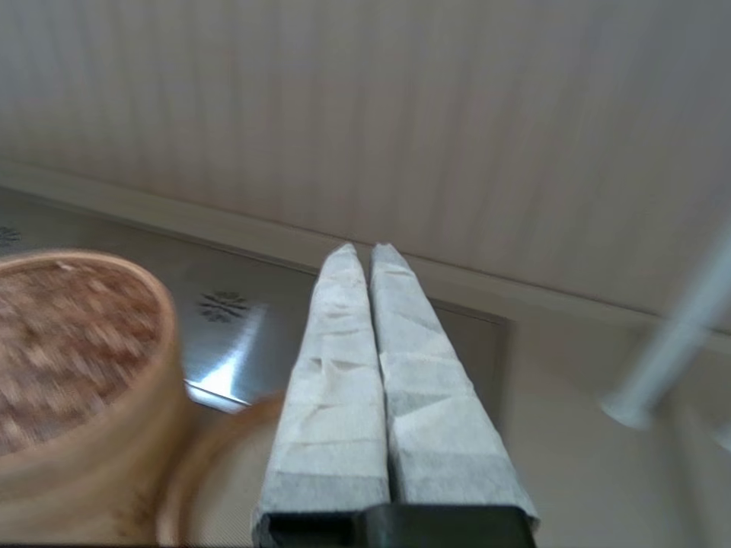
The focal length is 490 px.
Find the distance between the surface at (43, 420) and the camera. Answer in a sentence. The surface at (43, 420) appears at a camera distance of 376 mm.
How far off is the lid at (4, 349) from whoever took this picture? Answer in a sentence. The distance between the lens and the lid at (4, 349) is 422 mm.
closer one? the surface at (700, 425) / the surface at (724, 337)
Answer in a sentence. Comparing the surface at (700, 425) and the surface at (724, 337), the smaller distance from the camera belongs to the surface at (700, 425).
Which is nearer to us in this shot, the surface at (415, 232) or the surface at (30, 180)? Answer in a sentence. Of the surface at (415, 232) and the surface at (30, 180), the lower depth value goes to the surface at (415, 232).
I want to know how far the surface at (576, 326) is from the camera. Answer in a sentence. From the lens, the surface at (576, 326) is about 856 mm away.
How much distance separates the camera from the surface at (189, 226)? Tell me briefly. The surface at (189, 226) is at a depth of 955 mm.
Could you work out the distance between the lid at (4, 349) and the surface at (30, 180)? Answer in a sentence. The lid at (4, 349) and the surface at (30, 180) sit about 816 mm from each other.
